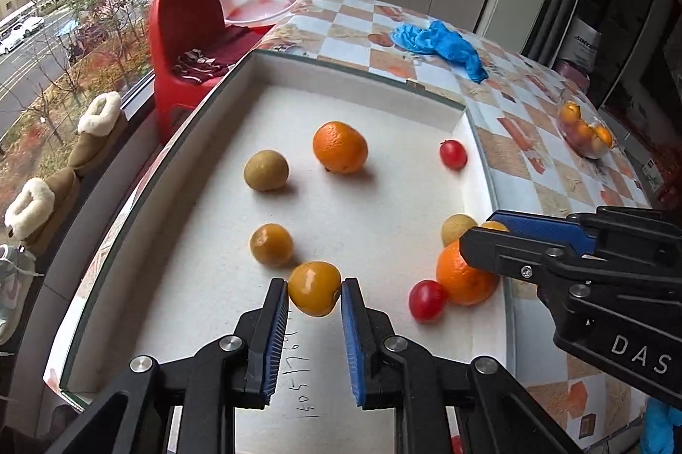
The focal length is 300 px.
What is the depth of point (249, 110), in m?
0.235
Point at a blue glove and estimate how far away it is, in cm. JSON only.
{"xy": [442, 42], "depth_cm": 36.9}
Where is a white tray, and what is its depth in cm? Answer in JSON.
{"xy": [180, 274], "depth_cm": 14.9}
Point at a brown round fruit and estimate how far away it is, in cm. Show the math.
Position in the image: (265, 172)
Endpoints: (244, 170), (288, 170)
Span in pixels = 288 - 244 = 44 px
Actual span ~ 2.7 cm
Depth = focal length * actual span / span in pixels = 300 * 2.7 / 44 = 18.4 cm
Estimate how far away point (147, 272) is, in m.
0.146
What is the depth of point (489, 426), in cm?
4.4
